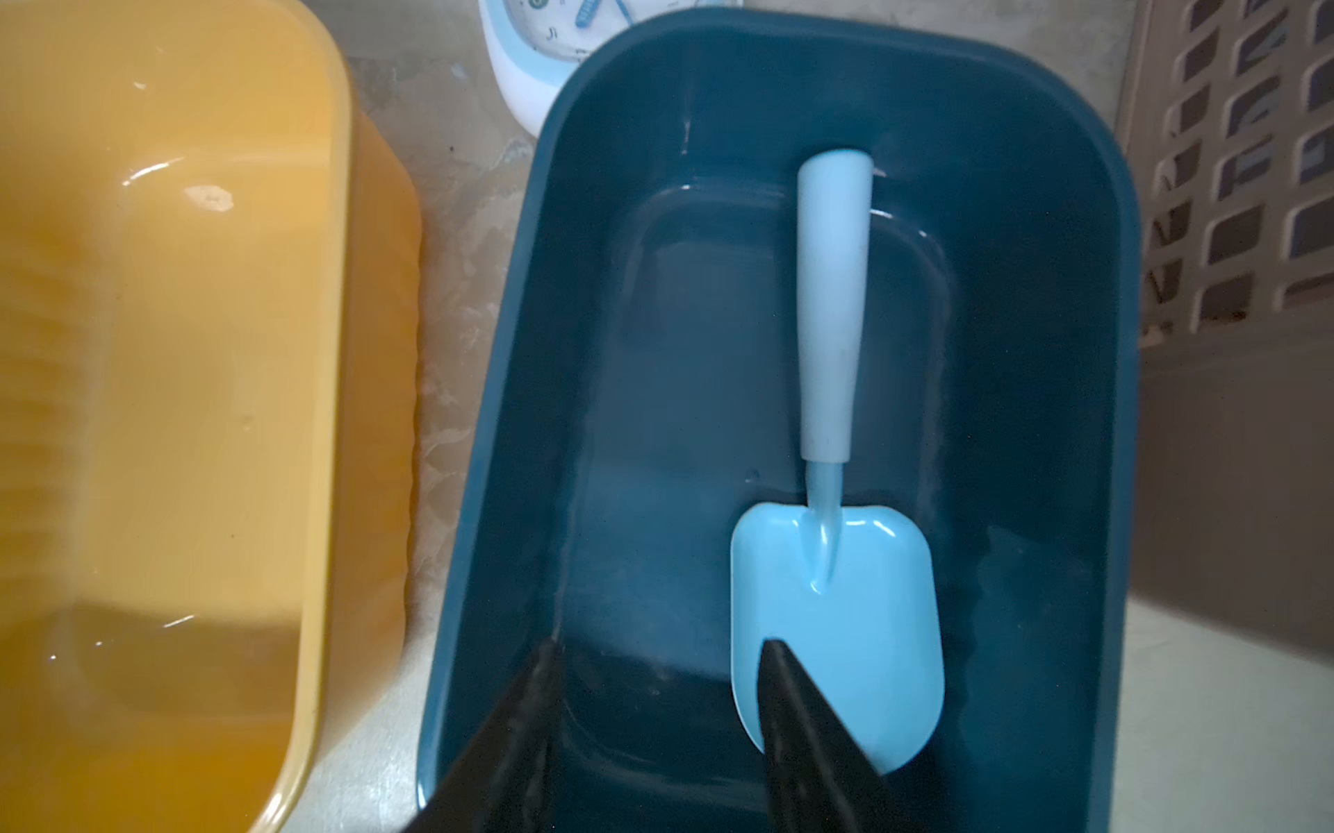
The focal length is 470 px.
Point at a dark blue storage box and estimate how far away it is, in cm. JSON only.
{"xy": [563, 289], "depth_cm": 15.2}
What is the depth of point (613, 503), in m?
0.181
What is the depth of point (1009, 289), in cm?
16.0
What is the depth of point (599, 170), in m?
0.158
